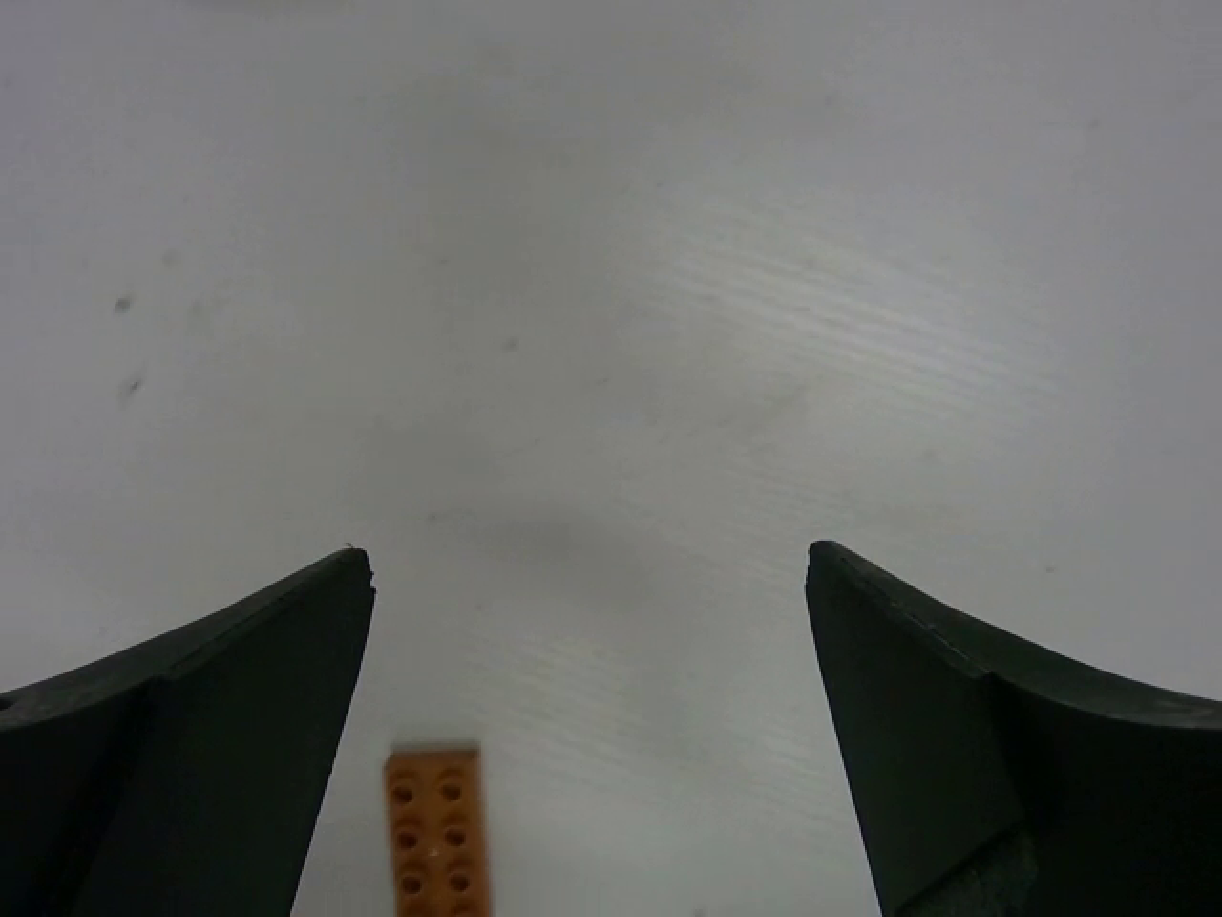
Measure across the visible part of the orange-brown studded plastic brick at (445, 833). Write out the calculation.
Real span ~ 3.2 cm
Edge pixels: (390, 838), (483, 830)
Apparent span = sqrt((483 - 390)**2 + (838 - 830)**2) = 93 px
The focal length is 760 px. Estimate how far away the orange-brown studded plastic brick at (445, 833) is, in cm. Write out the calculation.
Distance from the camera = focal length * real span / apparent span = 760 * 3.2 / 93 = 26.2 cm
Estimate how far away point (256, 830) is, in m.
0.100
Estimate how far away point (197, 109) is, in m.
0.245
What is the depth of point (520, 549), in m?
0.258
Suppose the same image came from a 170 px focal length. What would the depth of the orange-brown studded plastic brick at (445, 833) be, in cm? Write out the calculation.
Distance from the camera = focal length * real span / apparent span = 170 * 3.2 / 93 = 5.8 cm
